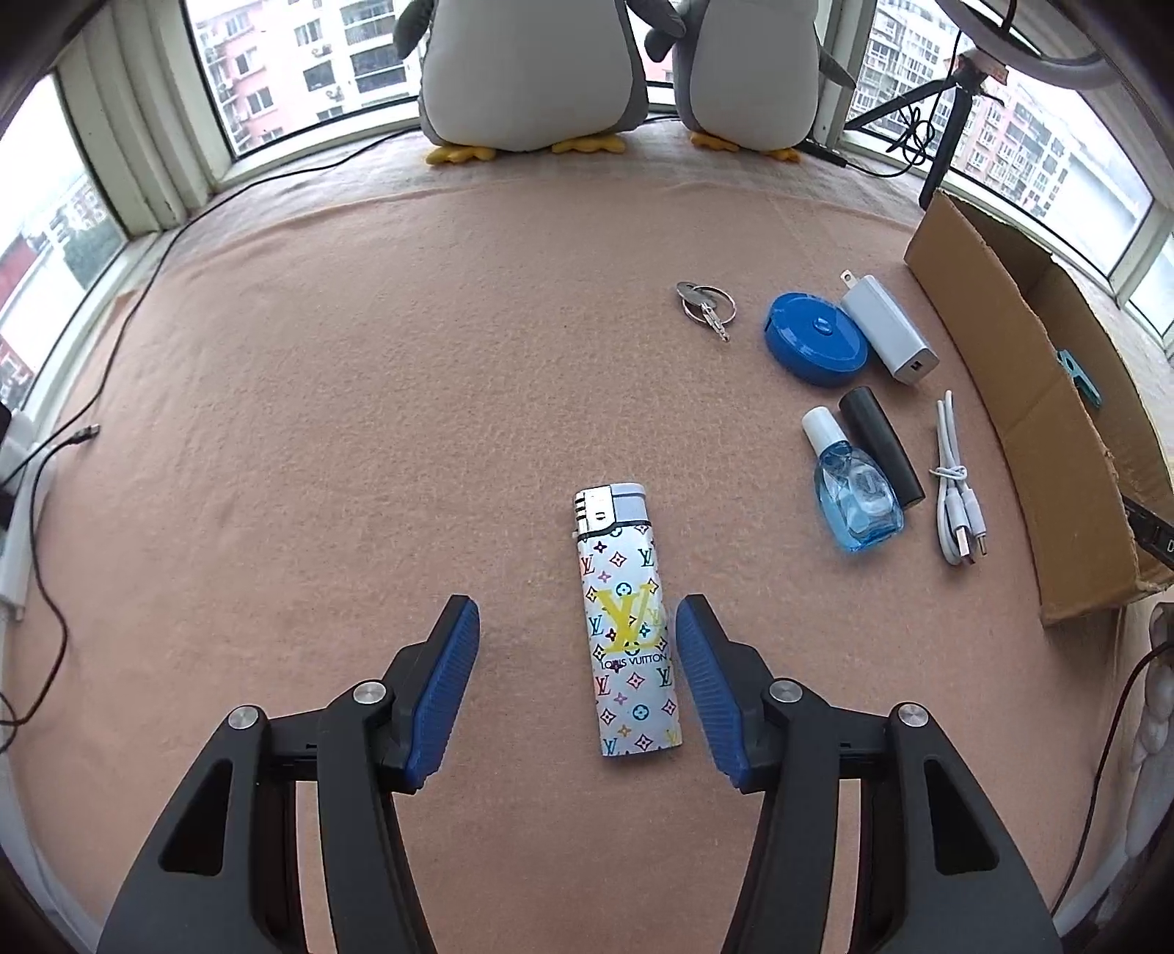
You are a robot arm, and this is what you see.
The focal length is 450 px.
To grab the white charger near x=870, y=306, should the gripper move toward the right or left side of the image?
right

If something is placed just left of the patterned lighter near x=617, y=551 in the picture, is it on the side of the patterned lighter near x=617, y=551 that faces the white charger near x=870, y=306?
no

If this photo were printed on thin paper and held up to a light, would the patterned lighter near x=617, y=551 look to the right or left of the blue disc near x=813, y=339 when seen from the back?
right

